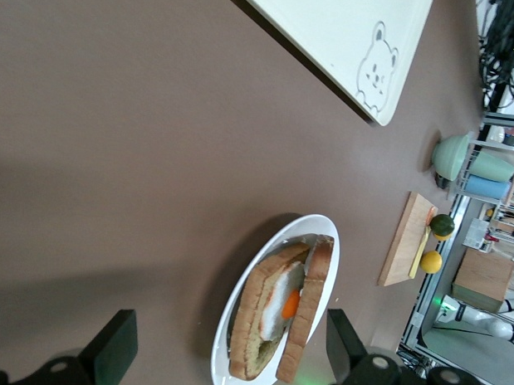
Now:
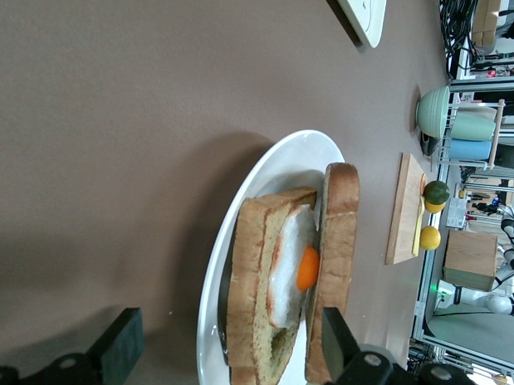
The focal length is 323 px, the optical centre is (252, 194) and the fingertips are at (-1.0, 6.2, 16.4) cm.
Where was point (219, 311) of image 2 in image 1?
[229, 325]
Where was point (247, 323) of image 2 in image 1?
[244, 337]
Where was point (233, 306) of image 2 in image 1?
[237, 326]
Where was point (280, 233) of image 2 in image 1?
[274, 285]
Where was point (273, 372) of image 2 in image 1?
[257, 367]
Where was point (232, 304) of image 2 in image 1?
[237, 324]
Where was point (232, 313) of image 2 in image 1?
[236, 329]
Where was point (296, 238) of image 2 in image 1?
[285, 287]
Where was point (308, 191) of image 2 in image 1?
[302, 249]
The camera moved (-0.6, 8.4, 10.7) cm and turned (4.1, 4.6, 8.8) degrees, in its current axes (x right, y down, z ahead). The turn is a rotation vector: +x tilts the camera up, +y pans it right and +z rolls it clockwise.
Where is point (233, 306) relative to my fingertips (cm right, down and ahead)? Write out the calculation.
In image 1: (237, 326)
Lens distortion: small
Corrected for the turn = (237, 326) rotated by (-4.1, -4.6, -8.8) degrees = (233, 357)
Shift in y = 357 - 306 = 51 px
Pixels from centre = 357 - 194 = 163 px
Depth = (focal length × move down - pixels from centre × move ahead) / shift = (323 × 8.4 - 163 × 10.7) / 51 = (2713.2 - 1744.1) / 51 = 969.1 / 51 = 19.0 cm
Right of the camera = (x - centre x) × depth / focal length = (233 - 252) × 19.0 / 323 = -1.1 cm
Down from the camera = (y - centre y) × depth / focal length = (306 - 194) × 19.0 / 323 = 6.6 cm
Offset = (right, down, depth) - fingertips = (-1.1, 6.6, 19.0) - (-1.0, 6.2, 16.4) = (-0.1, 0.4, 2.6) cm
Would closing now pinch that exact spot? no
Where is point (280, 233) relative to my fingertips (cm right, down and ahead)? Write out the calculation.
In image 1: (274, 285)
Lens distortion: small
Corrected for the turn = (274, 285) rotated by (-4.1, -4.6, -8.8) degrees = (264, 307)
Shift in y = 307 - 233 = 74 px
Pixels from centre = 307 - 194 = 113 px
Depth = (focal length × move down - pixels from centre × move ahead) / shift = (323 × 8.4 - 113 × 10.7) / 74 = (2713.2 - 1209.1) / 74 = 1504.1 / 74 = 20.3 cm
Right of the camera = (x - centre x) × depth / focal length = (280 - 252) × 20.3 / 323 = 1.8 cm
Down from the camera = (y - centre y) × depth / focal length = (233 - 194) × 20.3 / 323 = 2.5 cm
Offset = (right, down, depth) - fingertips = (1.8, 2.5, 20.3) - (-1.0, 6.2, 16.4) = (2.8, -3.7, 3.9) cm
Would closing now pinch that exact spot? no
